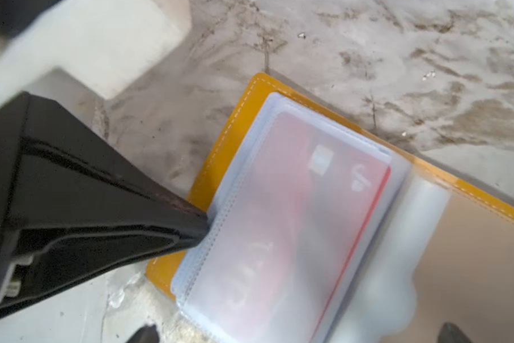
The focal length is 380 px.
will need to grip the red VIP credit card at 292,221, how wide is it
(Unit: millimetres) Roughly is fine. 60 mm
From this vantage point, how far off is the red VIP credit card at 292,221 in millimetres? Roughly is fine. 157 mm
